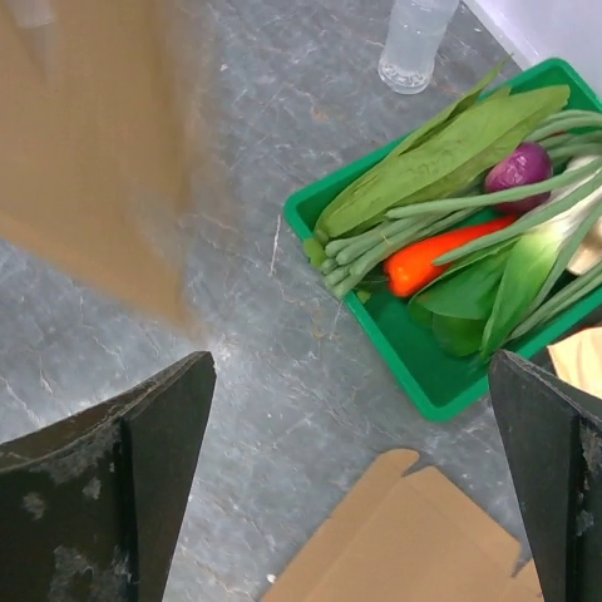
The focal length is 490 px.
Q: If someone accidentally deleted half the image and the part of the green vegetable crate located at x=440, y=383 survived, which half went, right or left?
A: left
Q: Suppose someone pokes the cardboard box located at x=406, y=538 so it slides left in the picture; does it go away from the centre or toward the centre of the frame?
A: toward the centre
